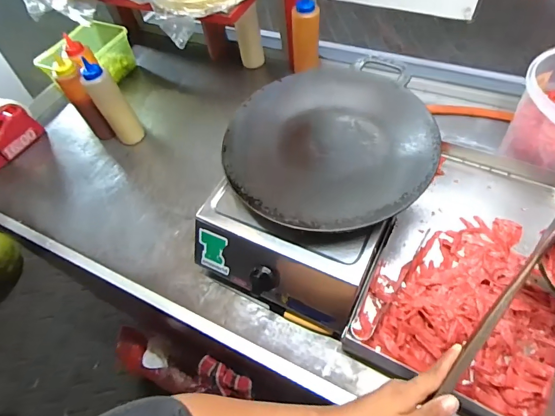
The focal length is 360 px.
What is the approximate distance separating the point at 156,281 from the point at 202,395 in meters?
0.27

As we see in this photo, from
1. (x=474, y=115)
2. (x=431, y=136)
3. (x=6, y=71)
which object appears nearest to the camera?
(x=431, y=136)

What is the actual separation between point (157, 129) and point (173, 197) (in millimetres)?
223

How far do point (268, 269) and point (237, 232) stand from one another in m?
0.07

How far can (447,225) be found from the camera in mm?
599

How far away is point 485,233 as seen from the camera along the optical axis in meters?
0.59

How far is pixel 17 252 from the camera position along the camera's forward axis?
1804 millimetres

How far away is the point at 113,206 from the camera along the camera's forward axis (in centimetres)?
75.0

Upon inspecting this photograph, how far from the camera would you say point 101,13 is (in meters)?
1.03

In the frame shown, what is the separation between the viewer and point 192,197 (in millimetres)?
767

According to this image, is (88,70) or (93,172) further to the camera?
(93,172)

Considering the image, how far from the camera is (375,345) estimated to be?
509 mm

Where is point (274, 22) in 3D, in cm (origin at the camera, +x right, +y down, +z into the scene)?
(-0.7, -46.8, 90.9)

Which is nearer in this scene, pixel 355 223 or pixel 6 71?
pixel 355 223

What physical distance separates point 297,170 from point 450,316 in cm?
29.8

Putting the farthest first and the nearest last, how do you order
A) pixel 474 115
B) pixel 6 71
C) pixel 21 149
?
pixel 6 71
pixel 21 149
pixel 474 115

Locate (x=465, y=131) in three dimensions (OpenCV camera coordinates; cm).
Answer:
(40.3, -16.3, 77.4)

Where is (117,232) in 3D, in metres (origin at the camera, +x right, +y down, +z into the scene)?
(-0.319, 0.048, 0.722)

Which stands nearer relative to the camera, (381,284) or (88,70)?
(381,284)

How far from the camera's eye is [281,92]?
65.7 cm

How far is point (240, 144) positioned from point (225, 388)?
0.45 meters

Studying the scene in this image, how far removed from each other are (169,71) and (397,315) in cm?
94.2

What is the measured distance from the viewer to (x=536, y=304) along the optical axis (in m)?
0.51
